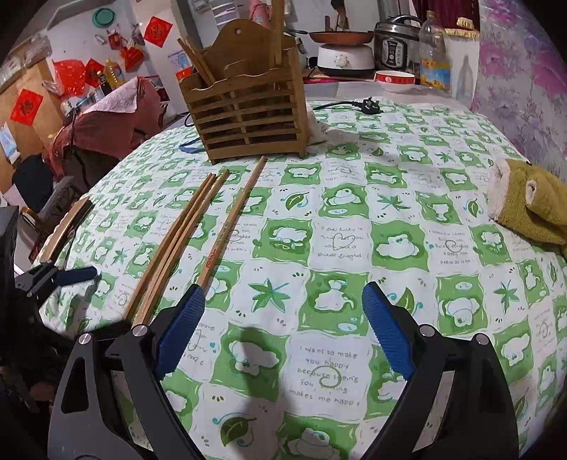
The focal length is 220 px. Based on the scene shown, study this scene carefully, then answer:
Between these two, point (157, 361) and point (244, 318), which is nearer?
point (157, 361)

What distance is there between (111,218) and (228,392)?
0.31m

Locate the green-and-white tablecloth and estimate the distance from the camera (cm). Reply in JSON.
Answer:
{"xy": [408, 198], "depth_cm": 17.9}

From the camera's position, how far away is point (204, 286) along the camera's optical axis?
156 millimetres

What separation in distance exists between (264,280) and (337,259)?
0.177ft

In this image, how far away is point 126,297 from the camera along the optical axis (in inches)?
6.26

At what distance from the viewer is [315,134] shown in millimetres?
298

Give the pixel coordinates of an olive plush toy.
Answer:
(528, 205)

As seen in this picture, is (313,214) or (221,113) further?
(221,113)

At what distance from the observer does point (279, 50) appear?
168 millimetres

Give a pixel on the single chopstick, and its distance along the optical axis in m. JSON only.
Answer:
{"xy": [232, 223], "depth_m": 0.201}

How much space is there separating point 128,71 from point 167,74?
692mm

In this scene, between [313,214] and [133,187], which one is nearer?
[313,214]

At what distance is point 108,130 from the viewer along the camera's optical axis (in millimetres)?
1106

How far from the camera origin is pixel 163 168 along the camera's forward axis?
1.078 ft

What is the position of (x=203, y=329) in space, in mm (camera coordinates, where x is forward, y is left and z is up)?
(133, 56, -72)

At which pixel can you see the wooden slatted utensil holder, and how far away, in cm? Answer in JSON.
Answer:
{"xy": [248, 117], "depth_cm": 24.5}

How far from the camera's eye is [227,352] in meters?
0.12

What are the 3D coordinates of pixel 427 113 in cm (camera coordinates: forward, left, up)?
(32.4, -28.7, 22.6)

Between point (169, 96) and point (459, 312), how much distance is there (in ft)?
9.95

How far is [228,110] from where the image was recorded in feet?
0.78
